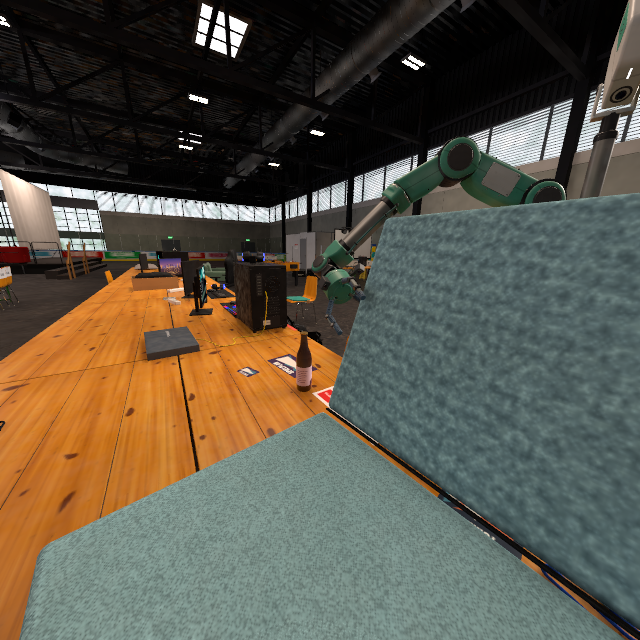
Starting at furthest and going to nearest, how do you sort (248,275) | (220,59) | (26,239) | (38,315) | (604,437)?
(26,239)
(220,59)
(38,315)
(248,275)
(604,437)

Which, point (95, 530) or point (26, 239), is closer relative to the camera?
point (95, 530)

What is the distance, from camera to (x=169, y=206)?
28.915 m

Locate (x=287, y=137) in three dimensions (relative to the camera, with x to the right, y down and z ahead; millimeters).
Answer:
(-1918, -10770, 15095)

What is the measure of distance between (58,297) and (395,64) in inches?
640.58

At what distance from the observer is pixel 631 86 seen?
0.772m

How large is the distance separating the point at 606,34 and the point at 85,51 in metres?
20.147

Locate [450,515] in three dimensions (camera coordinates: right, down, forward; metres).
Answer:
(0.222, 0.333, 0.436)

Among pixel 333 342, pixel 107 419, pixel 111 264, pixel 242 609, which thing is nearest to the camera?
pixel 242 609

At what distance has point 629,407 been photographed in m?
0.338

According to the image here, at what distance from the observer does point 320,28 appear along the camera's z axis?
9.925 m

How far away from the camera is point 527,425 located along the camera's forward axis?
16.02 inches

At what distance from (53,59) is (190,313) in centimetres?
1980.8

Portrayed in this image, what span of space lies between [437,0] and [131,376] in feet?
36.341

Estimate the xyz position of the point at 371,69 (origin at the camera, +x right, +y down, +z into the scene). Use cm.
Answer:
(189.3, -920.7, 940.2)

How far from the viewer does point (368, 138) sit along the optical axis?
17.804 m

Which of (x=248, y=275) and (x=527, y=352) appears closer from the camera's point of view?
(x=527, y=352)

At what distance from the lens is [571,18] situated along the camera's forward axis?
898.8 centimetres

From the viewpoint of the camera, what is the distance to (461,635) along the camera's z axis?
299 millimetres

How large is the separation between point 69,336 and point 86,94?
2254.9 cm

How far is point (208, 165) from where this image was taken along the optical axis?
90.798 feet

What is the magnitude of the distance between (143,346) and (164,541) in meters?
1.467
